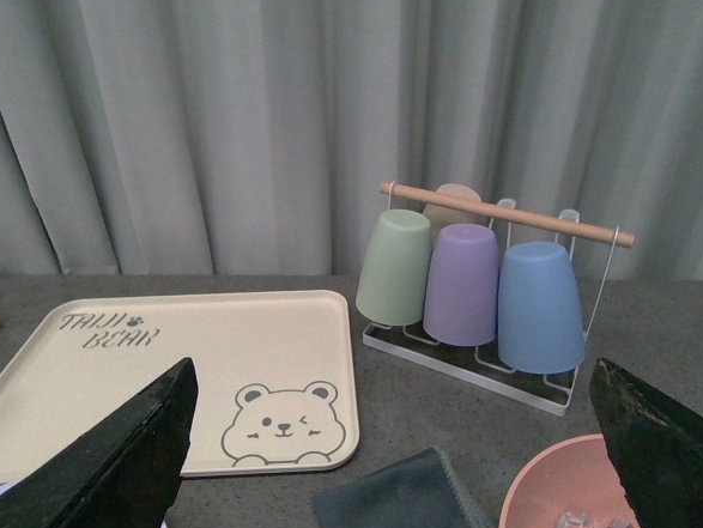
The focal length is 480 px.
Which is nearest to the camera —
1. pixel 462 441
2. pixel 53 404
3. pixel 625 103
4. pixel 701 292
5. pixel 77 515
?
pixel 77 515

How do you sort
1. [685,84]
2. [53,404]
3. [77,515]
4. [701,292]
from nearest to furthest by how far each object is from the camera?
[77,515]
[53,404]
[685,84]
[701,292]

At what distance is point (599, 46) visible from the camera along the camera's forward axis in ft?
1.827

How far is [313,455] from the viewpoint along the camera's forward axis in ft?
1.396

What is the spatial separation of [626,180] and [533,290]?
0.329 m

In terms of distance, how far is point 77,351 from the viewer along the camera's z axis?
55.1 centimetres

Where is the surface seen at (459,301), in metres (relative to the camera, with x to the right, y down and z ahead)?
(0.102, 0.035, 0.455)

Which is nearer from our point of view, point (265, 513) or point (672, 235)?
point (265, 513)

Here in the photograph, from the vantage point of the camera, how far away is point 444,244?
456 mm

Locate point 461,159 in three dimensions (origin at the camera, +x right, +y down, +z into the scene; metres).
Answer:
(0.145, -0.137, 0.630)

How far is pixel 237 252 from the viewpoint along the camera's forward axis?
2.262 ft

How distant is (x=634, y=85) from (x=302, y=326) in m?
0.511

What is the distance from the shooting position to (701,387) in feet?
1.649

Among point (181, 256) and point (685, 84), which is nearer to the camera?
point (685, 84)

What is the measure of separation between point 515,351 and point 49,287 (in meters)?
0.630

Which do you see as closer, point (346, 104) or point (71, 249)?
point (346, 104)

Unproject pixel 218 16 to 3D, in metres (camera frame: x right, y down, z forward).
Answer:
(-0.149, -0.277, 0.527)

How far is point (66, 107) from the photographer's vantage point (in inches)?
22.81

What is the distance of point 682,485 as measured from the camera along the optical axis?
78 millimetres

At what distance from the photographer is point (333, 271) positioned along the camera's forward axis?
28.64 inches

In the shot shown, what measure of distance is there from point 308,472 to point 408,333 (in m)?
0.204

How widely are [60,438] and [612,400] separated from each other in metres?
0.500

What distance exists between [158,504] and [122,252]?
681 millimetres
